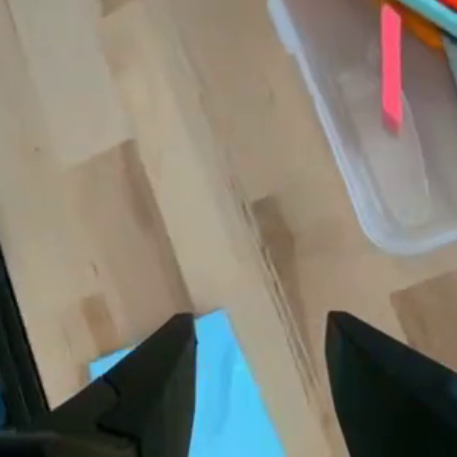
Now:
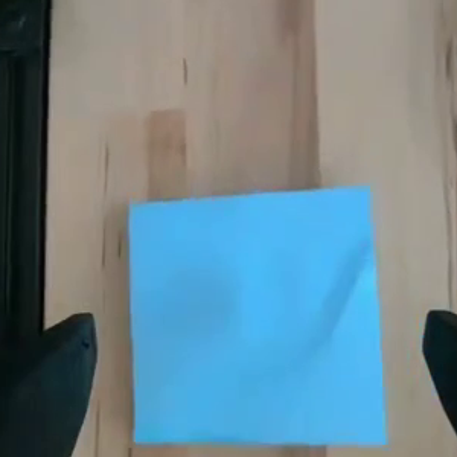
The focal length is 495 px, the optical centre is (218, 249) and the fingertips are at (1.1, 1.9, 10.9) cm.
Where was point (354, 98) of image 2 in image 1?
[198, 252]
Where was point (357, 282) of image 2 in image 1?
[234, 368]
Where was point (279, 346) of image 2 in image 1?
[203, 422]
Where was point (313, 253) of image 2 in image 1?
[204, 358]
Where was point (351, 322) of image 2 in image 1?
[239, 394]
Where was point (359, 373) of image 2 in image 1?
[255, 423]
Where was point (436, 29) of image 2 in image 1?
[232, 196]
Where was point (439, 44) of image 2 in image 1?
[237, 205]
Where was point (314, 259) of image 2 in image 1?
[206, 362]
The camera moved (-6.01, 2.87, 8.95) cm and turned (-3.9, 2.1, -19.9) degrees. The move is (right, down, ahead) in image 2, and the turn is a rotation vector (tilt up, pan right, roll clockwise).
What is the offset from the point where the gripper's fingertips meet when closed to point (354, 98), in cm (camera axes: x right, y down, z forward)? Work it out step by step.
Match in image 1: (198, 252)
Lens distortion: small
With the camera's turn undone = (198, 252) rotated by (3.9, -2.1, 19.9) degrees = (186, 209)
Parallax in x = 186 - 354 = -168 px
Pixels from centre = 186 - 218 = -32 px
Depth = (focal length * move right - pixels from centre * move ahead) / parallax = (495 * (-6.01) - (-32) * 8.95) / (-168) = (-2974.95 - (-286.4)) / (-168) = -2688.55 / (-168) = 16.0 cm
Right of the camera = (x - centre x) * depth / focal length = (354 - 218) * 16.0 / 495 = 4.4 cm
Down from the camera = (y - centre y) * depth / focal length = (98 - 249) * 16.0 / 495 = -4.9 cm
Offset = (right, down, depth) - fingertips = (4.4, -4.9, 16.0) - (1.1, 1.9, 10.9) = (3.3, -6.8, 5.1) cm
Would closing now pinch that exact spot? no
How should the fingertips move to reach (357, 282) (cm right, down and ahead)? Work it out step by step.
Match in image 1: (234, 368)
Lens distortion: small
With the camera's turn undone = (234, 368) rotated by (3.9, -2.1, 19.9) degrees = (181, 329)
Parallax in x = 181 - 357 = -176 px
Pixels from centre = 181 - 218 = -37 px
Depth = (focal length * move right - pixels from centre * move ahead) / parallax = (495 * (-6.01) - (-37) * 8.95) / (-176) = (-2974.95 - (-331.15)) / (-176) = -2643.8 / (-176) = 15.0 cm
Right of the camera = (x - centre x) * depth / focal length = (357 - 218) * 15.0 / 495 = 4.2 cm
Down from the camera = (y - centre y) * depth / focal length = (282 - 249) * 15.0 / 495 = 1.0 cm
Offset = (right, down, depth) - fingertips = (4.2, 1.0, 15.0) - (1.1, 1.9, 10.9) = (3.1, -0.9, 4.1) cm
Would closing now pinch that exact spot? no
